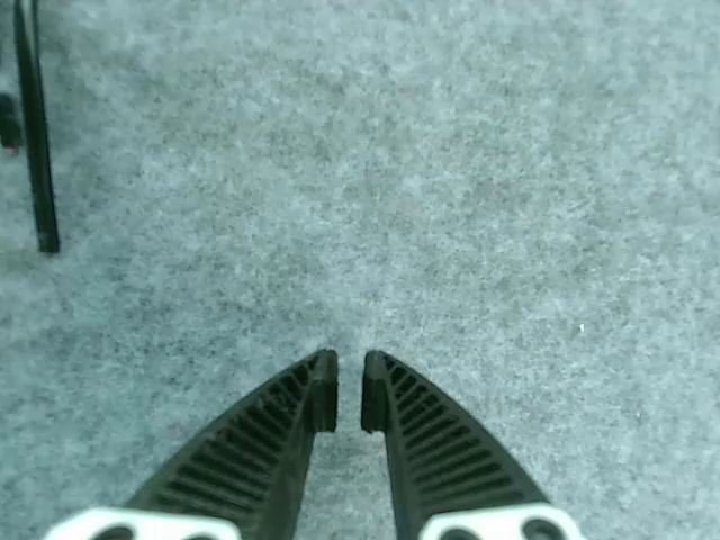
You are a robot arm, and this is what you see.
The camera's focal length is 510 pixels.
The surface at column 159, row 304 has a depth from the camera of 13.4 centimetres.
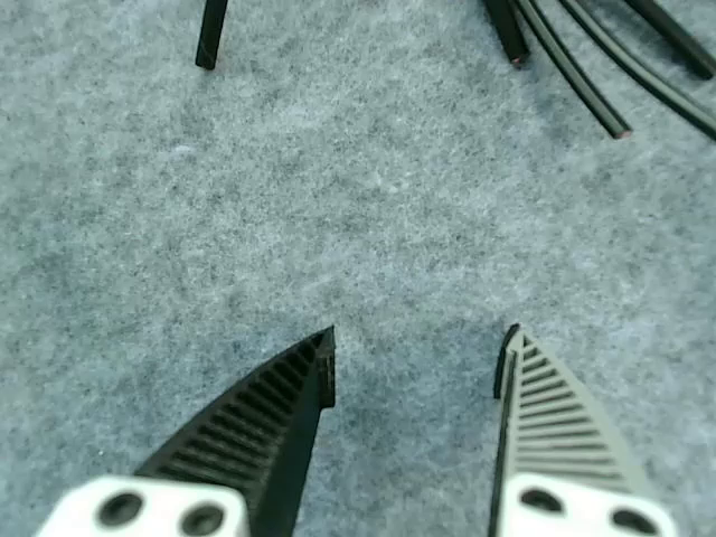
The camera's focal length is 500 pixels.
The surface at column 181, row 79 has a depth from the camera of 14.2 centimetres.
